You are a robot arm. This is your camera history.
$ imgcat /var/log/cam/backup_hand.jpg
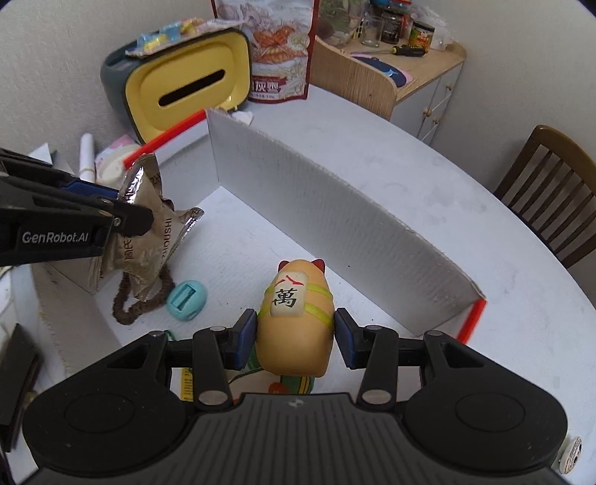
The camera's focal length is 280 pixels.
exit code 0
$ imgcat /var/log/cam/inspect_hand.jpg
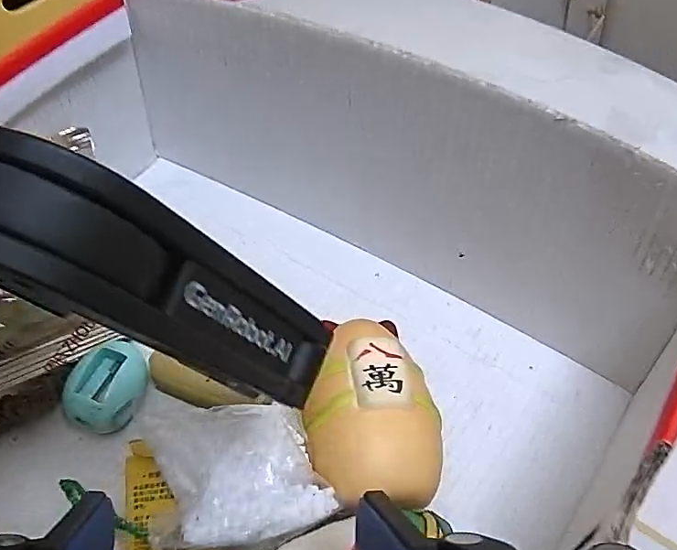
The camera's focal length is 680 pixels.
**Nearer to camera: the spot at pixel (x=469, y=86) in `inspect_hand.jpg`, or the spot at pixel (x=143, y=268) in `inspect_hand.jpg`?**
That would be the spot at pixel (x=143, y=268) in `inspect_hand.jpg`.

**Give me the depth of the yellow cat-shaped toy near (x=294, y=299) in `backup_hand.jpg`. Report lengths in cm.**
About 14 cm from the camera.

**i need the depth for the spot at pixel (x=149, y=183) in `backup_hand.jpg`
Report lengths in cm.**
The depth is 16 cm.

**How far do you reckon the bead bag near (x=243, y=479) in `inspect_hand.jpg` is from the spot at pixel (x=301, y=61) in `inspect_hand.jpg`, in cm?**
About 17 cm.

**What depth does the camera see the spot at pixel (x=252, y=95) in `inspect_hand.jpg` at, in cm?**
Maybe 30 cm.

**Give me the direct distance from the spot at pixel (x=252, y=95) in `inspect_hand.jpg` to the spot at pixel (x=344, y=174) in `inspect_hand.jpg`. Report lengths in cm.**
It comes to 5 cm.

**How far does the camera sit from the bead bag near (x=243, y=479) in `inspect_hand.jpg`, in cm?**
It's roughly 20 cm from the lens.

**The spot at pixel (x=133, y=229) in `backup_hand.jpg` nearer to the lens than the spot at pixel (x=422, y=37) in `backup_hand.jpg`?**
Yes.

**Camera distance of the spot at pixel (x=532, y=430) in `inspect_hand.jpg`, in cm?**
About 27 cm.

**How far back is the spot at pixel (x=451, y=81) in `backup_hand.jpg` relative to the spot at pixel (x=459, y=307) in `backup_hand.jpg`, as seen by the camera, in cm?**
It's 48 cm deeper.

